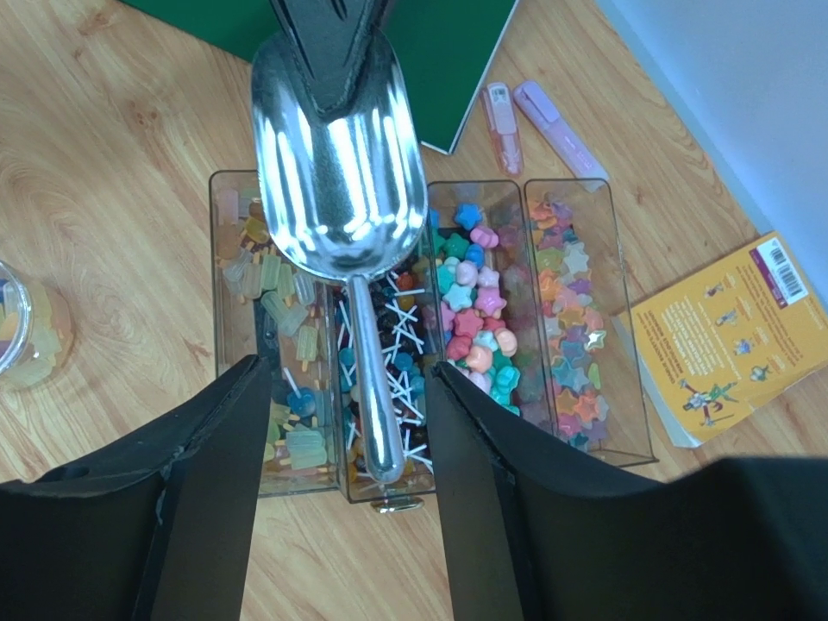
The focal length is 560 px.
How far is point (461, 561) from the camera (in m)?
0.10
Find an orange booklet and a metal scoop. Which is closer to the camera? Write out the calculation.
Orange booklet: pixel (737, 337), depth ≈ 50.4 cm
Metal scoop: pixel (335, 169), depth ≈ 20.5 cm
Compare the depths: 20.5 < 50.4
Closer: metal scoop
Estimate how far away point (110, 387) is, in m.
0.42
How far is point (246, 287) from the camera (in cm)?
43.5
